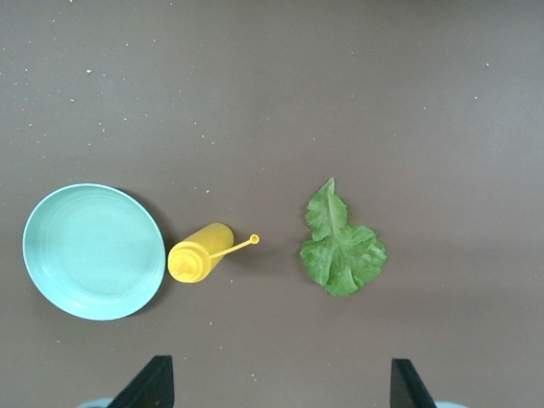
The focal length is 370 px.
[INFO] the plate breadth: 197mm
